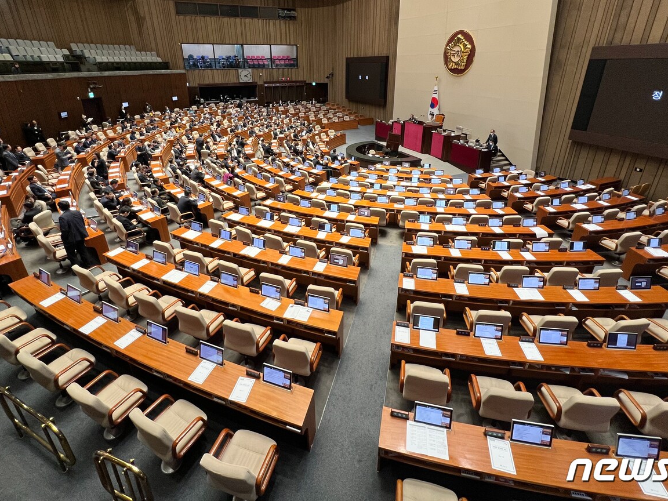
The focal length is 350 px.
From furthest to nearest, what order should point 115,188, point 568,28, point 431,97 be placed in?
1. point 431,97
2. point 568,28
3. point 115,188

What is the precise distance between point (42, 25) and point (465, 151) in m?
25.8

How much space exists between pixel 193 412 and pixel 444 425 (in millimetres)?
2829

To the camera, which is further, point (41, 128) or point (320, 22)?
point (320, 22)

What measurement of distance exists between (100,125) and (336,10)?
22.6m

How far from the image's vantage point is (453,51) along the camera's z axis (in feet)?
62.3

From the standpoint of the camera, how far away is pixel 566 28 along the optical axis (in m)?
13.9

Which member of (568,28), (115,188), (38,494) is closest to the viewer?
(38,494)

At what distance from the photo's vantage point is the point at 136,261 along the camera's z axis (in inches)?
267

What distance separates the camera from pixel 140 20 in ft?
87.2

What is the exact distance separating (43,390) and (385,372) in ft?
16.1

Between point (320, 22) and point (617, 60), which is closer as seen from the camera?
point (617, 60)

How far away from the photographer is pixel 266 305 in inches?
221

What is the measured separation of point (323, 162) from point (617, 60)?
1168 cm

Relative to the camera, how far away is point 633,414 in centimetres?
409

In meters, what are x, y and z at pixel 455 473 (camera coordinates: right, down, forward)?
(1.16, 2.14, 3.37)

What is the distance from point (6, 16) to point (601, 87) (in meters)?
29.3

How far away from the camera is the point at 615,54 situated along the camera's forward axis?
1202 centimetres

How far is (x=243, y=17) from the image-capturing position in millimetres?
30285

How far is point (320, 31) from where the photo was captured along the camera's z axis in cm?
3280

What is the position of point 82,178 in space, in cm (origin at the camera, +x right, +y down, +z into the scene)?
(-953, -273, 1309)

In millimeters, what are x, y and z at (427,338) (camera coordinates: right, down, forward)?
(1316, 1237, 4930)

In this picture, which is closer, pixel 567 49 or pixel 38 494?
pixel 38 494
